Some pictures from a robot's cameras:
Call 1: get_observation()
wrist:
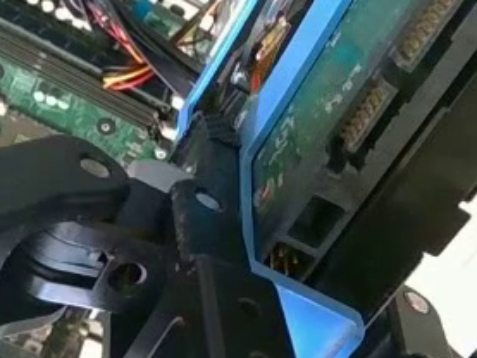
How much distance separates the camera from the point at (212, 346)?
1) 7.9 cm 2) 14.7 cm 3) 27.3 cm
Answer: 1
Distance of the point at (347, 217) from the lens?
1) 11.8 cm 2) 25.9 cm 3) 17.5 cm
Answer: 1
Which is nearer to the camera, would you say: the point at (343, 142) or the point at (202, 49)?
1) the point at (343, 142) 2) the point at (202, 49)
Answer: 1
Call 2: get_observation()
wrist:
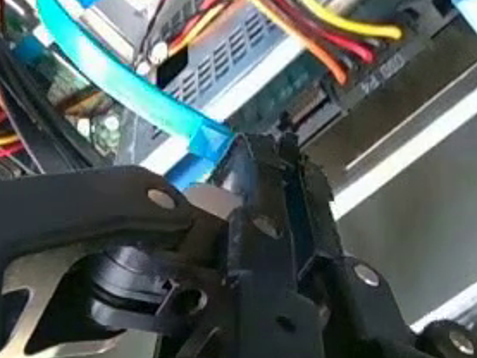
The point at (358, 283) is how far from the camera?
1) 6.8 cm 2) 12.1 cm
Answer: 2
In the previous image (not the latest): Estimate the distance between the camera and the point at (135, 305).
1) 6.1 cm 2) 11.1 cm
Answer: 2
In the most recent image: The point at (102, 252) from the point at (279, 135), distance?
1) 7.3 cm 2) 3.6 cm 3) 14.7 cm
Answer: 1
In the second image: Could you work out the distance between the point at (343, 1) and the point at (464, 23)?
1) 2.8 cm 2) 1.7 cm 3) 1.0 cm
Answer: 1
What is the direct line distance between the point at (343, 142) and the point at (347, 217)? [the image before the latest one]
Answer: 1.3 cm
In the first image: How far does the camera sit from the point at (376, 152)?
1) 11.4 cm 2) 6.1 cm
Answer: 1
